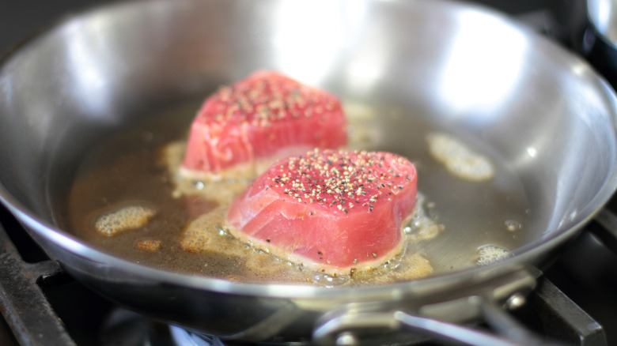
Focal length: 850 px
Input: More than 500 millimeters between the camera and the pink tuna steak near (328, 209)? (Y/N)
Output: N.
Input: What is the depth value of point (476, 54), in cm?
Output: 45.5
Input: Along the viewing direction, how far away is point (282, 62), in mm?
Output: 479
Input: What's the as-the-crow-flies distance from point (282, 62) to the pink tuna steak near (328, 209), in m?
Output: 0.147
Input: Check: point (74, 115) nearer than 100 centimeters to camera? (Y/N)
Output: Y.
